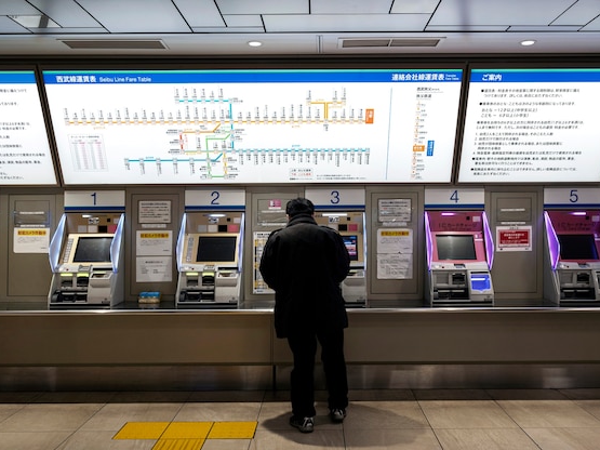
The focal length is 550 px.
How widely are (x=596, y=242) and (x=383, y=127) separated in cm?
205

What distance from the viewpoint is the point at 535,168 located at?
4.76 meters

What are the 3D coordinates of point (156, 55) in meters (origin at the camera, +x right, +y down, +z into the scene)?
(-1.19, -1.40, 4.62)

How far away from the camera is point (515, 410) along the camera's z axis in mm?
4057

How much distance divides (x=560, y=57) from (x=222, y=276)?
332 centimetres

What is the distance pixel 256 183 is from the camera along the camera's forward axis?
4.81 metres

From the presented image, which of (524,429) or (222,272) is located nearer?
(524,429)

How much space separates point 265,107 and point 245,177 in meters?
0.62

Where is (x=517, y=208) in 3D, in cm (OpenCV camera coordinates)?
(193, -15, 489)

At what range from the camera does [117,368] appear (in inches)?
180

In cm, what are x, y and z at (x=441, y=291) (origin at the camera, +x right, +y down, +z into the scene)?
(114, 54, 445)

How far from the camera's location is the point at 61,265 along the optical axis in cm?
455

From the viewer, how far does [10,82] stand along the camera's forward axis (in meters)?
4.64

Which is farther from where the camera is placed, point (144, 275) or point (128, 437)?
point (144, 275)

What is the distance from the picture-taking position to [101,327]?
4.38 m

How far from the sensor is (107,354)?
14.4ft

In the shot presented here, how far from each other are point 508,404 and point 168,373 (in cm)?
269

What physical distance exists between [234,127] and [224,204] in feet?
2.22

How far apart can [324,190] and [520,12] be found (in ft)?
6.72

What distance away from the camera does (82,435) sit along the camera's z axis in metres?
3.69

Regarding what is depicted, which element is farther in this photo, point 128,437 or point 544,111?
point 544,111
